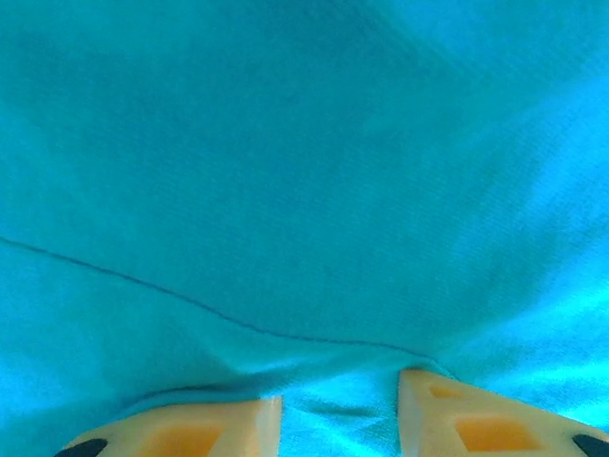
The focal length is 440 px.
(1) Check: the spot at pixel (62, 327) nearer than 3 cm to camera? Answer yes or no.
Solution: No.
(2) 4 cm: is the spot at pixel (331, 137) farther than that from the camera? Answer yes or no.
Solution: Yes.
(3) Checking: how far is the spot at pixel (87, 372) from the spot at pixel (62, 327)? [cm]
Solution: Around 1.0 cm.
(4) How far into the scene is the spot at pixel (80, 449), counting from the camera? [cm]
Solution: It's roughly 6.3 cm from the lens.
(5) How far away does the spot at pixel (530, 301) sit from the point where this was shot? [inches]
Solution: It's 3.1 in away.
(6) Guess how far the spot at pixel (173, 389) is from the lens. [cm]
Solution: It's 8.1 cm away.
